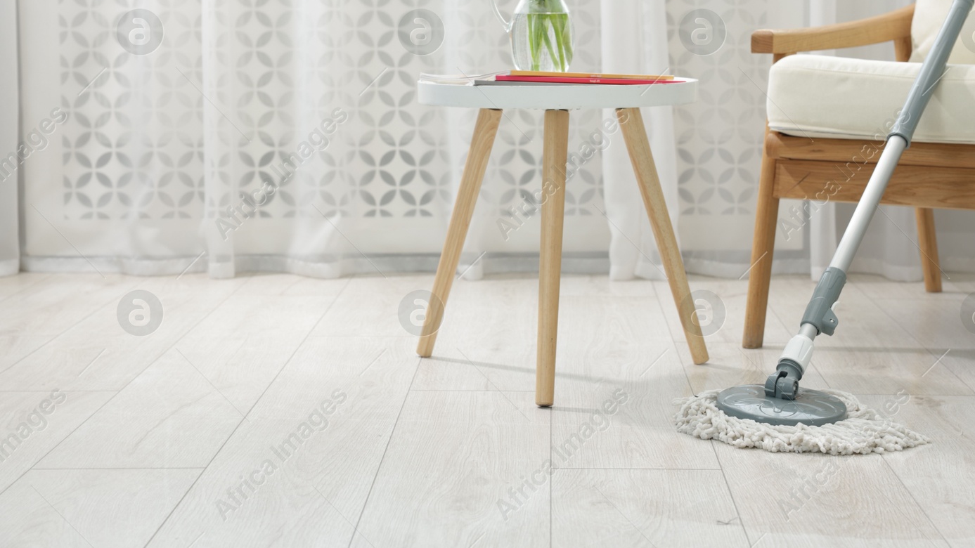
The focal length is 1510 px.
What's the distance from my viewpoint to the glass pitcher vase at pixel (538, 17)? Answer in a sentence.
It's 2.31 meters away.
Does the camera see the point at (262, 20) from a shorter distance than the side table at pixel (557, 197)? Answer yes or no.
No.
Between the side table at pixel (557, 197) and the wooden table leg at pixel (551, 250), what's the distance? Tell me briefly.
Roughly 0.08 meters.
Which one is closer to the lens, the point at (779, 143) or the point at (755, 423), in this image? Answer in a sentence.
The point at (755, 423) is the nearer one.
